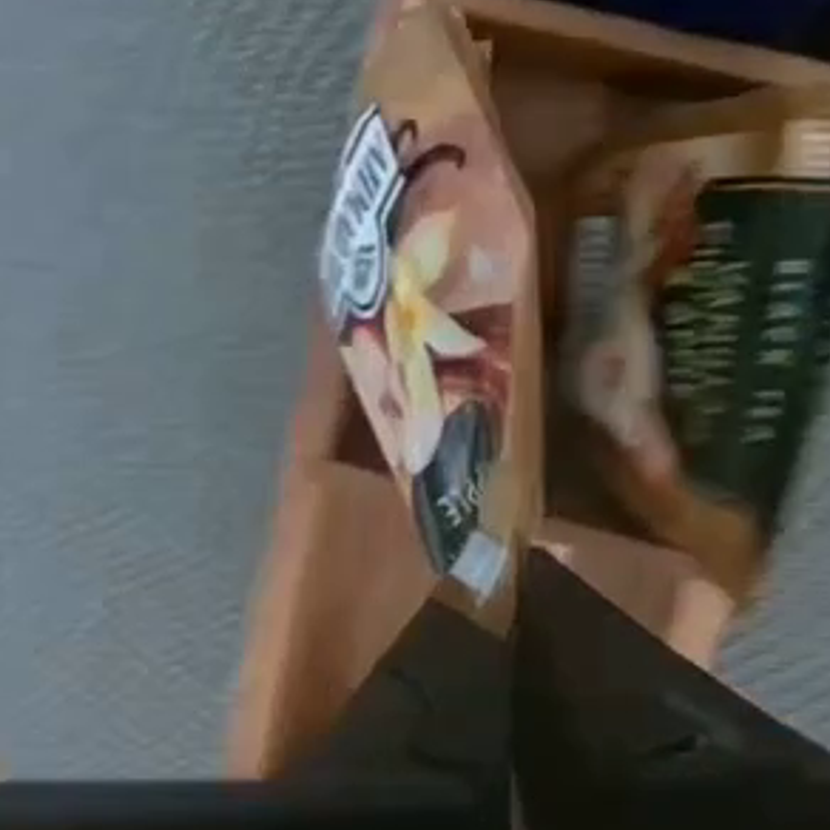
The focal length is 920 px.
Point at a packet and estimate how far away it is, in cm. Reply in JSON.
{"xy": [714, 217], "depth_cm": 11.9}
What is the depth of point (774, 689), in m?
0.21
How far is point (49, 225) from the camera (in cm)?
20.3
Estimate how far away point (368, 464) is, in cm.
15.7
